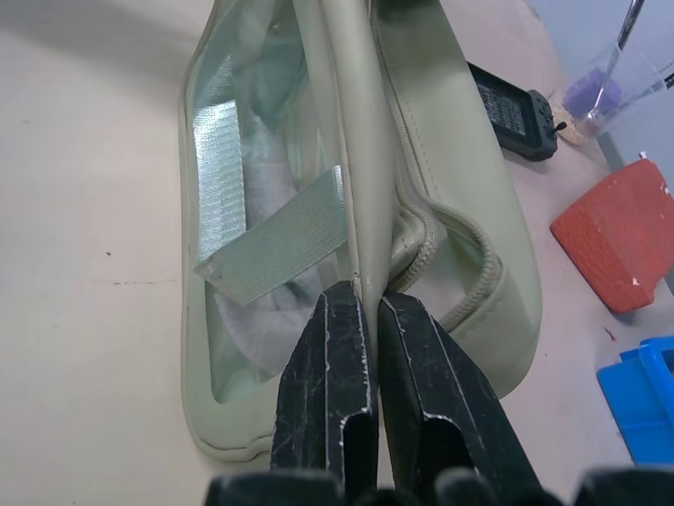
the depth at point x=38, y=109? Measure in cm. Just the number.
23.2
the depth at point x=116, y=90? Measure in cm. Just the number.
26.2
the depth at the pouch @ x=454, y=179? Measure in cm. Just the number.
12.5
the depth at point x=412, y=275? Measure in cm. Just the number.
9.6
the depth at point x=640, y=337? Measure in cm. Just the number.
44.6
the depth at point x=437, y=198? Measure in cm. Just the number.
11.9
